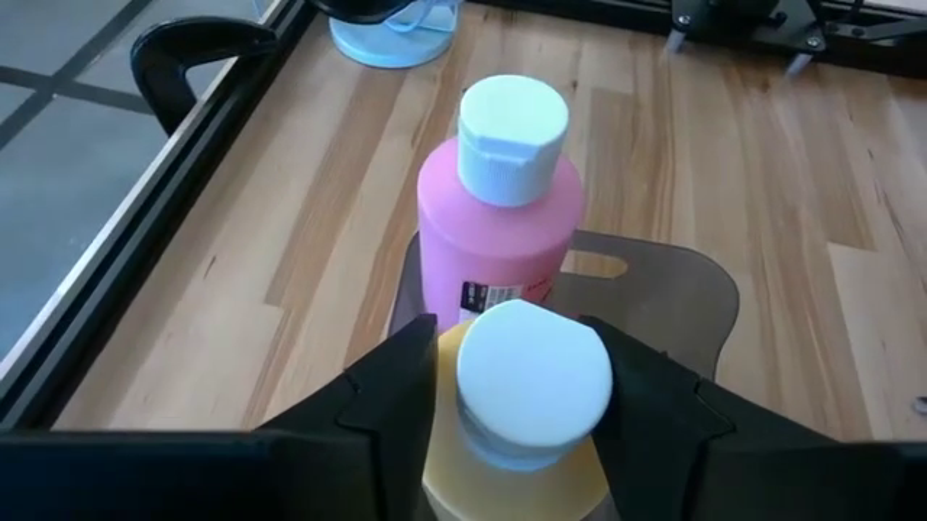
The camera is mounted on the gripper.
how far up or down should you move the gripper, in its own frame, to line up on the pink bottle @ (x=498, y=238) (centimetres)?
up: 1.9
For the fingers to point straight at the yellow-orange bottle @ (x=498, y=471), how much horizontal and vertical travel is needed (centimetres)?
left: 0.3 / down: 1.6
Is the gripper currently to the right of the dark grey tray @ (x=681, y=282), so that it must move left? Return a boolean.
false
In this picture, how far from the camera is the yellow-orange bottle @ (x=498, y=471) (centimetres)? Number only.
9.4
What's the approach-axis offset to the dark grey tray @ (x=681, y=282) from the fingertips (centimetres)? Number only.
9.9
